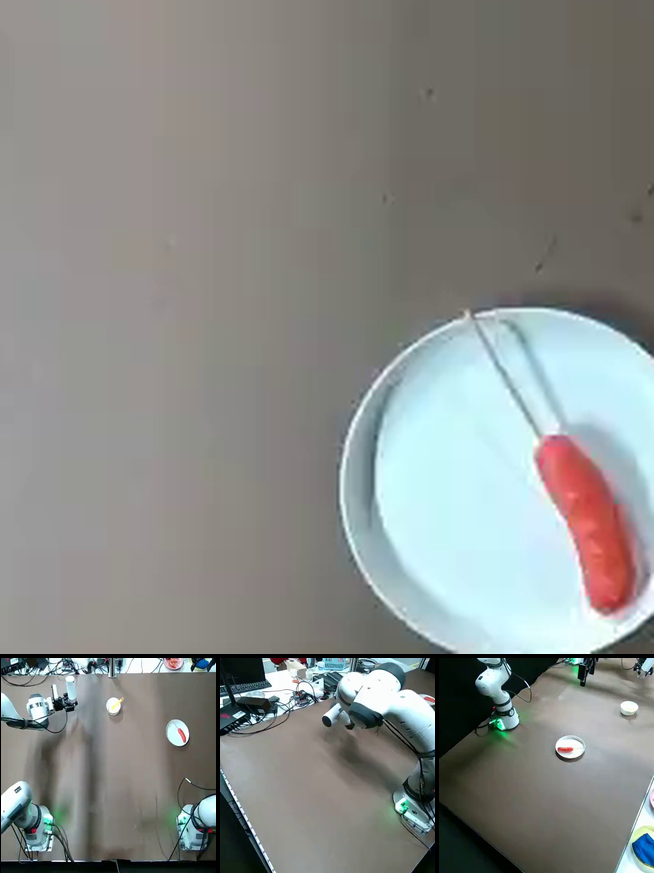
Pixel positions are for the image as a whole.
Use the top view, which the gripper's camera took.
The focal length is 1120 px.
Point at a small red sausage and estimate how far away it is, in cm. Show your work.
Position in the image: (586, 516)
Edge pixels: (559, 434), (625, 606)
Apparent size = sqrt((625 - 559)**2 + (606 - 434)**2) = 184 px
Physical size ~ 9.4 cm
Depth = focal length * physical size / apparent size = 1120 * 9.4 / 184 = 57.2 cm
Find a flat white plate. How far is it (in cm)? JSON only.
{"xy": [441, 542], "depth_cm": 57.9}
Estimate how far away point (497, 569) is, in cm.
57.8
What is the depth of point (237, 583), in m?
0.60
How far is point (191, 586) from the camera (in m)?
0.60
